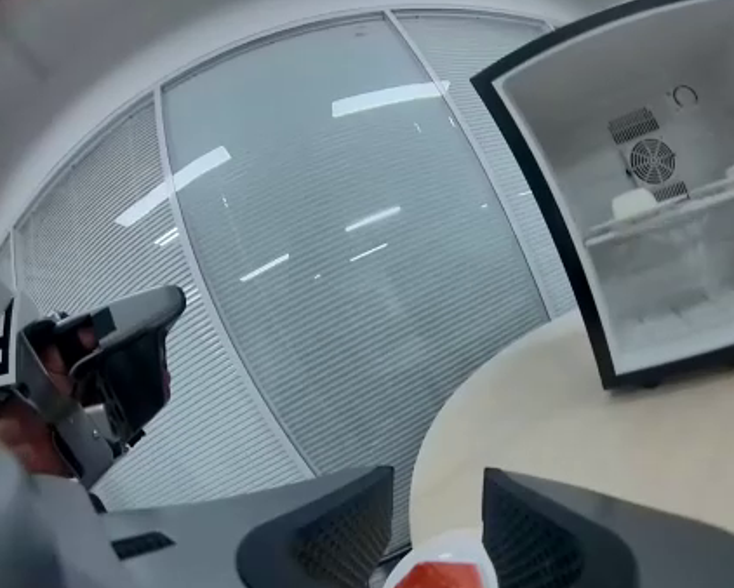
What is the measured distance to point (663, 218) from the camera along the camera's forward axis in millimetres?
191

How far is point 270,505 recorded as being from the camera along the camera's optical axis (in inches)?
2.48

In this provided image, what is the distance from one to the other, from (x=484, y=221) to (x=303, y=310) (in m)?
0.726

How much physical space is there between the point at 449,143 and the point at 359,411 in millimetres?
1068

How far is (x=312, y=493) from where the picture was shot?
0.073m

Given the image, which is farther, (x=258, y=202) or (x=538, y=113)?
(x=258, y=202)

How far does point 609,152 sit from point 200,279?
1148mm

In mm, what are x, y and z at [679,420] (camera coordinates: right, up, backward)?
(344, -130, -138)

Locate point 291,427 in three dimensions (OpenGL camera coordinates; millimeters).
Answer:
(-276, -436, -838)

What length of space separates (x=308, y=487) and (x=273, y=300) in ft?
2.839

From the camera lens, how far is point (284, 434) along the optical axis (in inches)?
32.60

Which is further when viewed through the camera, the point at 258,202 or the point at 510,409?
the point at 258,202

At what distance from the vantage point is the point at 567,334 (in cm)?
54.0

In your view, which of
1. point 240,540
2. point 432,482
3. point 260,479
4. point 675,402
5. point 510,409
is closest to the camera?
point 240,540

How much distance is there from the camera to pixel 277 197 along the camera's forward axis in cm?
93.8

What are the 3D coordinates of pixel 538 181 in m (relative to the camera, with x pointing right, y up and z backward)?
(0.194, 0.145, -0.266)

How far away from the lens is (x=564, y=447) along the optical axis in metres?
0.230

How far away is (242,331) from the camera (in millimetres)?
878

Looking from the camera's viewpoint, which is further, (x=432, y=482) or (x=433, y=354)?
(x=433, y=354)

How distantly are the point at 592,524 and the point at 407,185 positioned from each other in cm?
102.8

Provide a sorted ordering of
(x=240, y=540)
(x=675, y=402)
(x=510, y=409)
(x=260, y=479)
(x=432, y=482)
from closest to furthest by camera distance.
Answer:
1. (x=240, y=540)
2. (x=675, y=402)
3. (x=432, y=482)
4. (x=510, y=409)
5. (x=260, y=479)

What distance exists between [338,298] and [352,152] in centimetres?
54.0

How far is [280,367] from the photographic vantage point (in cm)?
86.4
